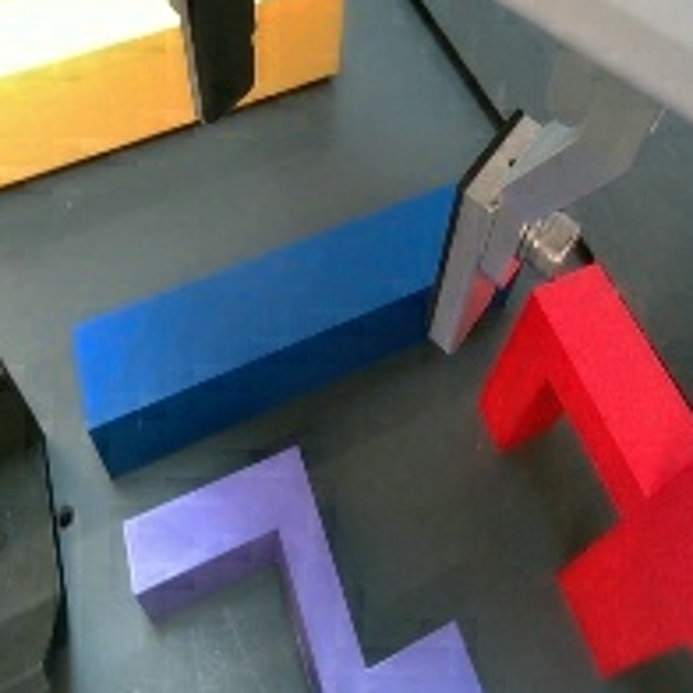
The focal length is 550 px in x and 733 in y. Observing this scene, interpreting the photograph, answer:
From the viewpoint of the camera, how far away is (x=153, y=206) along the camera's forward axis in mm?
288

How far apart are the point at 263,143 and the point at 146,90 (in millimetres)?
68

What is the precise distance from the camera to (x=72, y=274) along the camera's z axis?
26.5 centimetres

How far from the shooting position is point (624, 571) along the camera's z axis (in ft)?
0.645

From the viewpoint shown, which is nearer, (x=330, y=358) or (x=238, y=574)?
(x=238, y=574)

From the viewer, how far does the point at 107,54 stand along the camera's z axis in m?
0.261

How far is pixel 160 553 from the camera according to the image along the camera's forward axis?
18.9 cm

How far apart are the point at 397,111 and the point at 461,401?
0.150m

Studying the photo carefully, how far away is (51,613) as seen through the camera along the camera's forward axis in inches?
7.48

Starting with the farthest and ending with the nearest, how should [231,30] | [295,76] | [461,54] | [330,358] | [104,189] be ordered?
[461,54] > [295,76] > [104,189] > [330,358] > [231,30]

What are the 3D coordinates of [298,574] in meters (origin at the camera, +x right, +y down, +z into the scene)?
(-0.017, 0.059, 0.193)

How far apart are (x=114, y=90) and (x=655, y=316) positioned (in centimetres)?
28.4

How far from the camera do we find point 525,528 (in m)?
0.242

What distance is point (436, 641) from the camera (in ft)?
0.622

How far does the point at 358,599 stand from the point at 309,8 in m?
0.232

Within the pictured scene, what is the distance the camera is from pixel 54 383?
241 mm

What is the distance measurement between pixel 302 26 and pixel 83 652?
0.256m

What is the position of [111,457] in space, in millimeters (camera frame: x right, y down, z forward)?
(-94, 34, 215)

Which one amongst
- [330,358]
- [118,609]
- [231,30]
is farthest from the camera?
[330,358]

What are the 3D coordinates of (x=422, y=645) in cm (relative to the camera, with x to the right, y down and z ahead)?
(2.5, 7.4, 18.9)

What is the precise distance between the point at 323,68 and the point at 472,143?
0.096m

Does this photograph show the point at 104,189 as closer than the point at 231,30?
No
